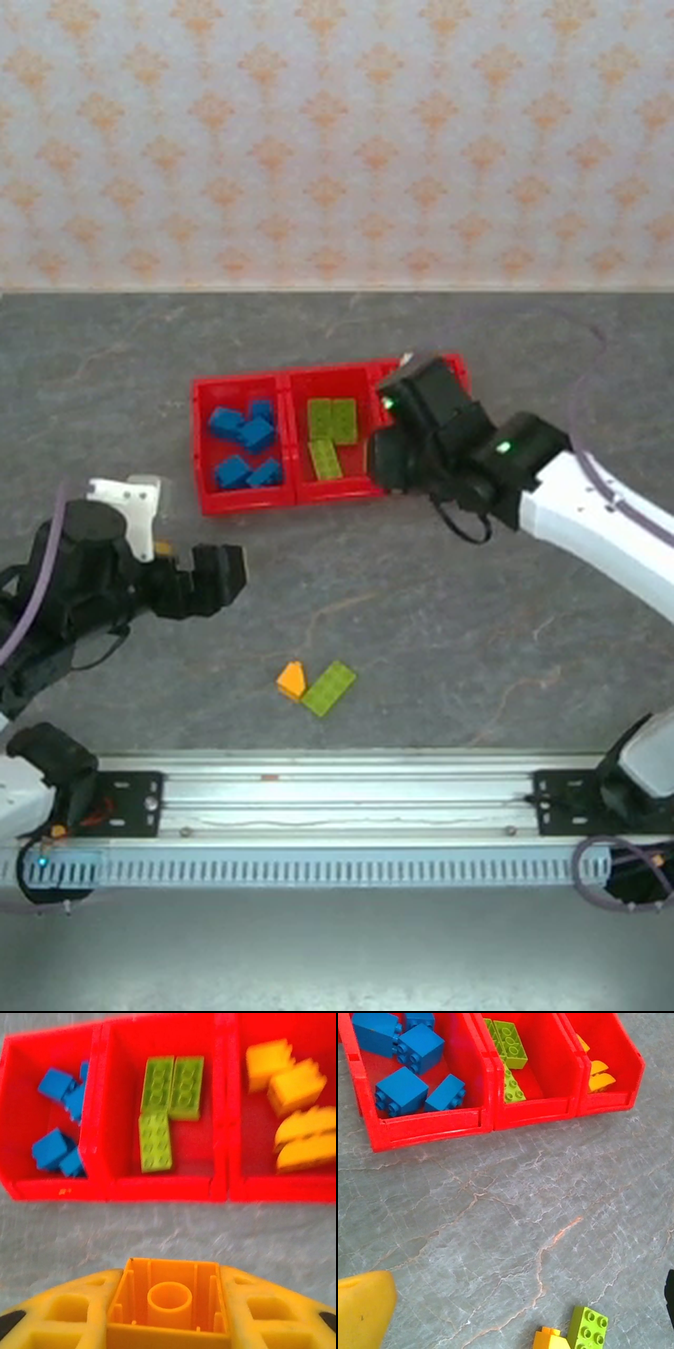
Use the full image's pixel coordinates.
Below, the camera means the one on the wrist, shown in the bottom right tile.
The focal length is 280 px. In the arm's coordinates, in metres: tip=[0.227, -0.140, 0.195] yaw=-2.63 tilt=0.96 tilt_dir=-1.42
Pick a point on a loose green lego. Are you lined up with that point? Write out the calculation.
Loose green lego: pixel (589, 1328)
Going straight down, the gripper lands at: (436, 1297)
Error right in the picture ≈ 0.146 m
Error up in the picture ≈ -0.027 m
Picture right, in the arm's axes = (cos(yaw), sin(yaw)) = (cos(-2.63), sin(-2.63)) = (-0.872, -0.490)
Picture up, in the arm's axes = (-sin(yaw), cos(yaw)) = (0.490, -0.872)
Move = error right · picture right + error up · picture up = 0.146 · (-0.872, -0.490) + (-0.027) · (0.490, -0.872) = (-0.141, -0.048) m
New position = tip + move = (0.227, -0.140) + (-0.141, -0.048) = (0.086, -0.188) m
Distance to move = √((-0.141)² + (-0.048)²) = 0.149 m
Lined up (within 0.02 m)? 0.149 ≥ 0.02, so no
